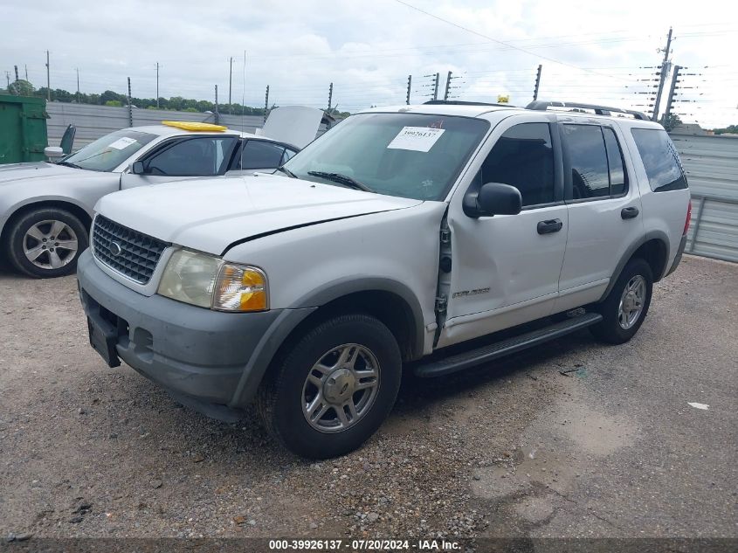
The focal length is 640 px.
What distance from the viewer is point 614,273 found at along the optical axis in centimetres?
509

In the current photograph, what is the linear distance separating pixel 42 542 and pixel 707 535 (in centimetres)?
297

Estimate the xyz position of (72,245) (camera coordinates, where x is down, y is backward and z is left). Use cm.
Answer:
(-33, -666, 309)

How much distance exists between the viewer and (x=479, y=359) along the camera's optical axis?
402 centimetres

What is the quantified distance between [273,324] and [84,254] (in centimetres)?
169

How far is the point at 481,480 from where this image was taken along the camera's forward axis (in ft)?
11.0

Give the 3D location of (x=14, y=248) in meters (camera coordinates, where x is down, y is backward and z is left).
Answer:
(-0.28, -6.32, 3.50)

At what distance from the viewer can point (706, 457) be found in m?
3.76

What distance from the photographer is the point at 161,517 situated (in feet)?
9.41

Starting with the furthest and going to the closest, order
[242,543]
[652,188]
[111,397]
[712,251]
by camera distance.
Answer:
[712,251]
[652,188]
[111,397]
[242,543]

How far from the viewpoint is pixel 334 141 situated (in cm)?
457

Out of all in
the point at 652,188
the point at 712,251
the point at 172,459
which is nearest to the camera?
the point at 172,459

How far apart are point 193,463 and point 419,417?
141 cm

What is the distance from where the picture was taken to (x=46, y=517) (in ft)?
9.24

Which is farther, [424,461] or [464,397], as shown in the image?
[464,397]

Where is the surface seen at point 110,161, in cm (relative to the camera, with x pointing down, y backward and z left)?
(-128, -712, 287)

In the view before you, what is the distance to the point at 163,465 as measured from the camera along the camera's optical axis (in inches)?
129

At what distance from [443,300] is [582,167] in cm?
176

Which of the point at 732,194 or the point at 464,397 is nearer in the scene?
the point at 464,397

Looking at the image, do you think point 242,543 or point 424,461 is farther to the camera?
point 424,461

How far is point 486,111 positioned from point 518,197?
878mm

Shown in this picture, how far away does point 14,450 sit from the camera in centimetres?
332

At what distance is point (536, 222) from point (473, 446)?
1.50 metres
